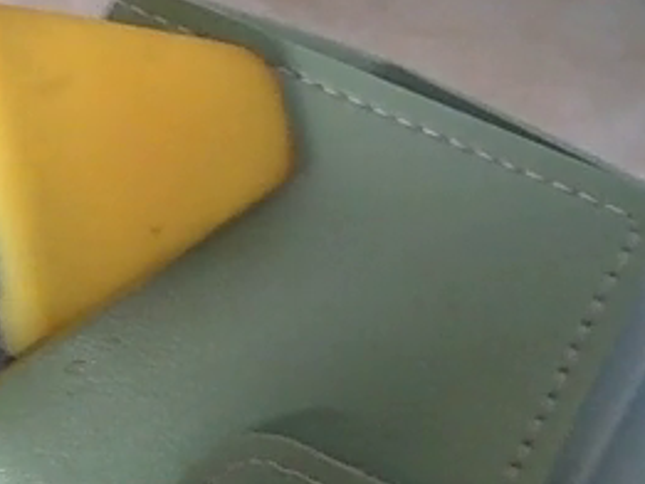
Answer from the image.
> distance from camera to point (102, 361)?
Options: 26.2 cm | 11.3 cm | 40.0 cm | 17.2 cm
11.3 cm
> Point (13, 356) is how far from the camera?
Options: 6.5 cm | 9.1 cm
9.1 cm
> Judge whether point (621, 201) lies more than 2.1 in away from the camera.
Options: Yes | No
Yes
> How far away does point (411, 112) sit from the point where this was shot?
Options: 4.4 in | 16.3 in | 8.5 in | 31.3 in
4.4 in
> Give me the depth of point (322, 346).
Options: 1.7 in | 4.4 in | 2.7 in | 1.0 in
4.4 in
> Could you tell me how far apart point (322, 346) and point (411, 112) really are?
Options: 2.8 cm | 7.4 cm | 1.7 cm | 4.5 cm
2.8 cm
